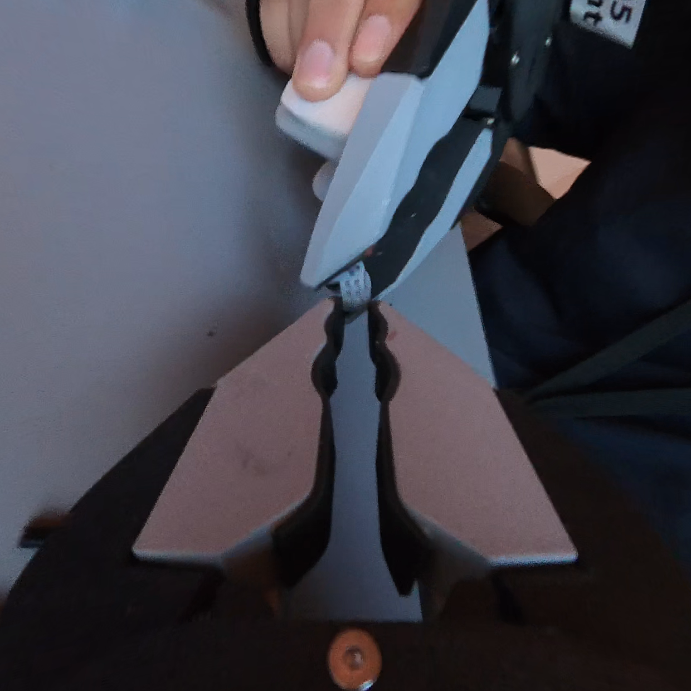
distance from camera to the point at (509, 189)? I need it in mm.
505
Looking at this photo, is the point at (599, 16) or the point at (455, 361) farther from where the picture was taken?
point at (599, 16)
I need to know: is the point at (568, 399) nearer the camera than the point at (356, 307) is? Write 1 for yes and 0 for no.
0
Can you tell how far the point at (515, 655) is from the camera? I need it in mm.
49
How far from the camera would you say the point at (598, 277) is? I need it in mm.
293
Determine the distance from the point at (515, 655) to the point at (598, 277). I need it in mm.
297
